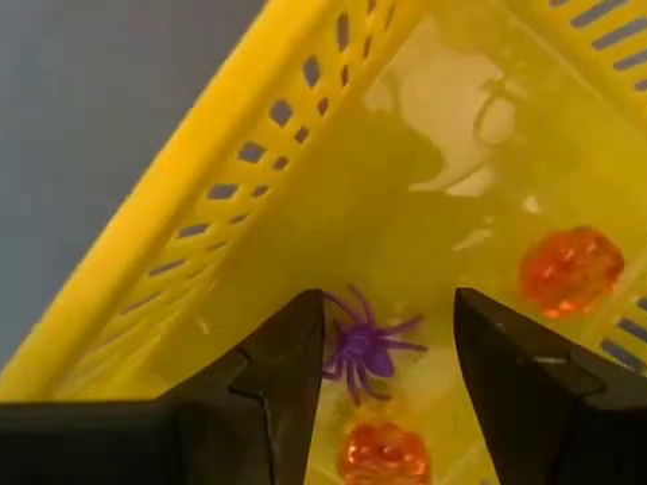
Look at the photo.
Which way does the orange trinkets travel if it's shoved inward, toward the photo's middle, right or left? left
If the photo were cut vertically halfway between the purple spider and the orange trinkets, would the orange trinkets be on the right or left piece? right
